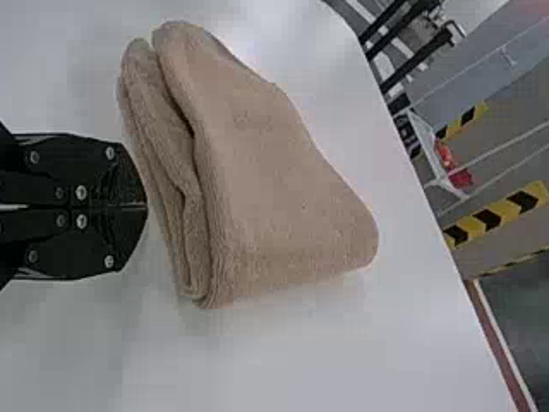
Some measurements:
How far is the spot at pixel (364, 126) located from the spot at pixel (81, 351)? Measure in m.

approx. 0.509 m

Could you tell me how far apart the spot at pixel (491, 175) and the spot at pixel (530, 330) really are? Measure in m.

approx. 1.998 m

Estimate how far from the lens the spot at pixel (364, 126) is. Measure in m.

approx. 0.586 m

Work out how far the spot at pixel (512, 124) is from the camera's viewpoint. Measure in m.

approx. 2.044 m

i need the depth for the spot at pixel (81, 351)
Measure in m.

approx. 0.180 m

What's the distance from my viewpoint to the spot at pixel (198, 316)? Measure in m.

approx. 0.230 m

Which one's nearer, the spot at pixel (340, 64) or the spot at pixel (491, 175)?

the spot at pixel (340, 64)

